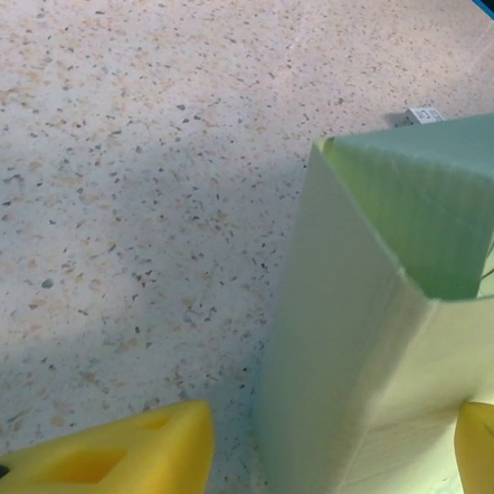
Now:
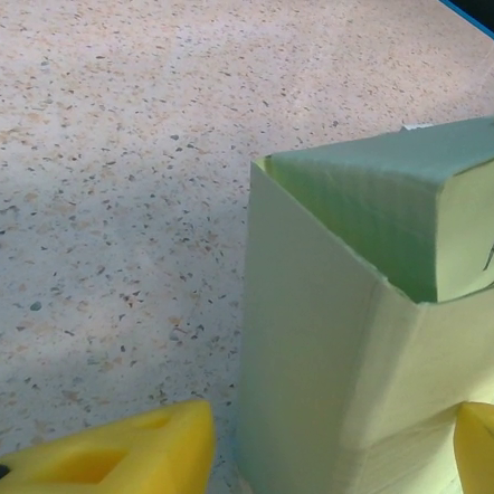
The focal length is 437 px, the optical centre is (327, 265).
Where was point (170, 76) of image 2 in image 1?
[174, 39]
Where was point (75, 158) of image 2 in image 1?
[79, 125]
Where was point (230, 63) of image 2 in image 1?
[235, 28]
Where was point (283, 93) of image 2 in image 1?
[288, 65]
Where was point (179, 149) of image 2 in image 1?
[186, 120]
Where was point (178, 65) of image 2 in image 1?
[181, 27]
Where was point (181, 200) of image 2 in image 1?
[190, 176]
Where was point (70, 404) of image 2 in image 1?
[88, 385]
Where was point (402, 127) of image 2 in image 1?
[407, 110]
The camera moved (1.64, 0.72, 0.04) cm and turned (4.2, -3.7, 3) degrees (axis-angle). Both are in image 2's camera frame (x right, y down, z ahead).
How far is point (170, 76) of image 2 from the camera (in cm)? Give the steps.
In image 1: (174, 39)
Lens distortion: small
With the camera's turn undone = (174, 39) rotated by (-4.2, 3.7, -3) degrees = (199, 89)
Shift in x = 199 − 170 = 29 px
Pixels from centre = 199 − 327 = -128 px
Depth = (focal length × move right − pixels from centre × move ahead) ÷ shift = (437 × 1.64 − (-128) × 0.04) ÷ 29 = (716.68 − (-5.12)) ÷ 29 = 721.8 ÷ 29 = 24.9 cm
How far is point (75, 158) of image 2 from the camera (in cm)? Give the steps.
In image 1: (79, 125)
Lens distortion: small
With the camera's turn undone = (79, 125) rotated by (-4.2, 3.7, -3) degrees = (114, 175)
Shift in x = 114 − 75 = 39 px
Pixels from centre = 114 − 327 = -213 px
Depth = (focal length × move right − pixels from centre × move ahead) ÷ shift = (437 × 1.64 − (-213) × 0.04) ÷ 39 = (716.68 − (-8.52)) ÷ 39 = 725.2 ÷ 39 = 18.6 cm
